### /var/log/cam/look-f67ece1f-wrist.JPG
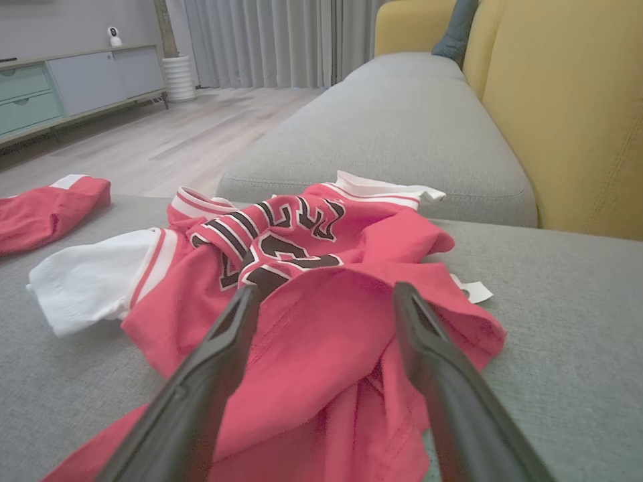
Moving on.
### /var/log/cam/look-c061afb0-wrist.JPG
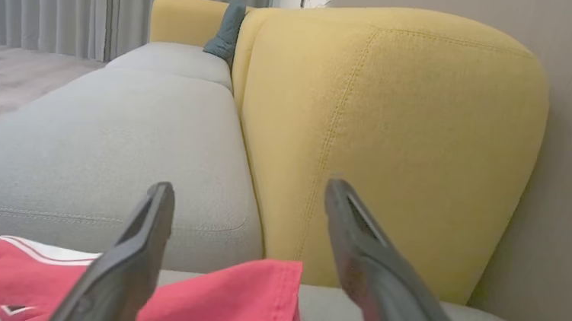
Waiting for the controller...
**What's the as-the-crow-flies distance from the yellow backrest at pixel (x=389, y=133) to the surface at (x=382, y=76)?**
0.07 meters or so.

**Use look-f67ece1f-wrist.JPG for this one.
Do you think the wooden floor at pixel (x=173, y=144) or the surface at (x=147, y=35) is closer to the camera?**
It looks like the wooden floor at pixel (x=173, y=144) is nearer.

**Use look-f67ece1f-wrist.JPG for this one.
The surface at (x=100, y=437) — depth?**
It's 0.12 meters away.

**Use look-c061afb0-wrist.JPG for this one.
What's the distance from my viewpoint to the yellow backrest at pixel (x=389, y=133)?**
The yellow backrest at pixel (x=389, y=133) sits about 0.46 meters away.

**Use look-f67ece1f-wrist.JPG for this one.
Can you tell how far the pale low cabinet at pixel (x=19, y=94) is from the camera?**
Roughly 1.81 meters.

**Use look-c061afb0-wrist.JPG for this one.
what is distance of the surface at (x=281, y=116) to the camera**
Estimated at 0.65 meters.

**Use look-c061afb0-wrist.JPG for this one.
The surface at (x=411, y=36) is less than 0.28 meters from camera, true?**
No.

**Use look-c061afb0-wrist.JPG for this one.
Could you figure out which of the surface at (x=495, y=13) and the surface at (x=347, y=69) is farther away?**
The surface at (x=495, y=13) is the farther one.

